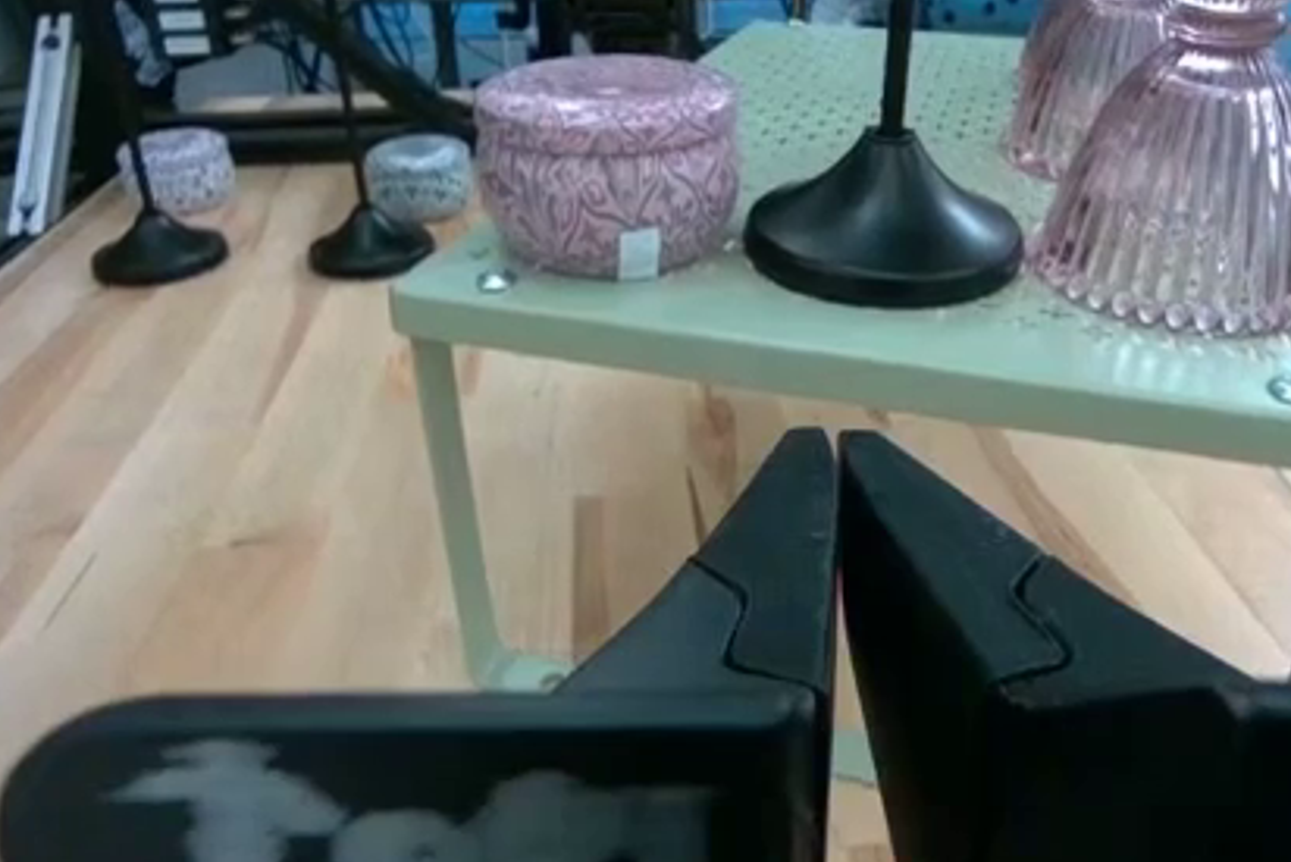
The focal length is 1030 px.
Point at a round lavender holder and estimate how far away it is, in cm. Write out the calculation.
Pixel: (606, 130)
Edges: (480, 167), (737, 167)
Size in the image = 737 - 480 = 257 px
Real size ≈ 5.8 cm
Distance = focal length × real size / size in the image = 1030 × 5.8 / 257 = 23.2 cm
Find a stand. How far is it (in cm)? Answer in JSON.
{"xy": [875, 236], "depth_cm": 22.8}
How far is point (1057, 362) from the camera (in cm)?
20.6
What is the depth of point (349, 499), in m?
0.383
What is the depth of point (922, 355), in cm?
20.8
